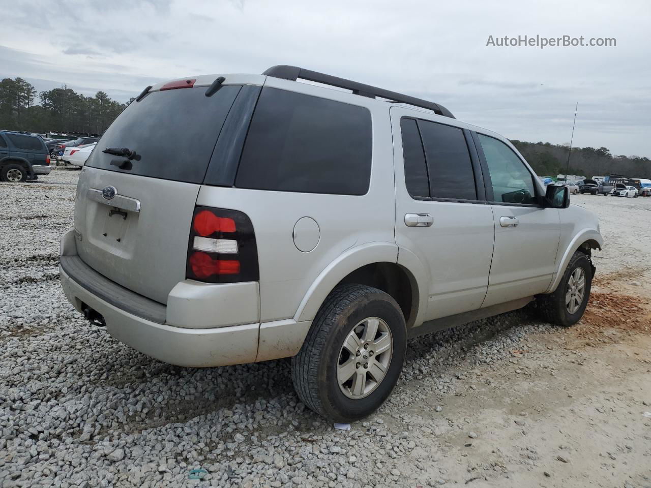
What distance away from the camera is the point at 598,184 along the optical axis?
52.0 meters

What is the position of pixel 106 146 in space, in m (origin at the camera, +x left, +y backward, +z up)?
(1.39, -3.03, 0.62)

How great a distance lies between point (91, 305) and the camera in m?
2.63

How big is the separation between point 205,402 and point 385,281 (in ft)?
4.55

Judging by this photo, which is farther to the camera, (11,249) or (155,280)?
(11,249)

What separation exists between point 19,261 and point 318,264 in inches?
203

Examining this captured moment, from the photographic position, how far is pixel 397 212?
292 cm

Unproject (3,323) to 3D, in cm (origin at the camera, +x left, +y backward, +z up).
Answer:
(264, -391, -65)

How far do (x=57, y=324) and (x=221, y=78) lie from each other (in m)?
2.70

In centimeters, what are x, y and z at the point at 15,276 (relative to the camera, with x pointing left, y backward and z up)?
(345, -531, -36)

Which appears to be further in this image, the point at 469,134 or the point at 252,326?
the point at 469,134

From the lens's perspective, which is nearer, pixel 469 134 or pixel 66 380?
pixel 66 380

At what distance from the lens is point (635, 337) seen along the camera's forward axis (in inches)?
188

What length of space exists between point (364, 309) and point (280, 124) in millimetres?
1114

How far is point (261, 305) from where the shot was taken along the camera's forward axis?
234 centimetres

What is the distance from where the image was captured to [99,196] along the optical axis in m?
2.77

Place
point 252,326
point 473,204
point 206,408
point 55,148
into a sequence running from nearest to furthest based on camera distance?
point 252,326 < point 206,408 < point 473,204 < point 55,148

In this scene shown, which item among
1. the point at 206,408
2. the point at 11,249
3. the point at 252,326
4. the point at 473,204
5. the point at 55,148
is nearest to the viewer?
the point at 252,326

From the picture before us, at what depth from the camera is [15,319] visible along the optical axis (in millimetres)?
4016

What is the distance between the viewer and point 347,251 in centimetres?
263

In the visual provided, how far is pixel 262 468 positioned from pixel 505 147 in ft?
10.6

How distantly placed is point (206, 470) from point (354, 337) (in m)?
1.02

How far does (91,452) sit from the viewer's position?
2412 millimetres
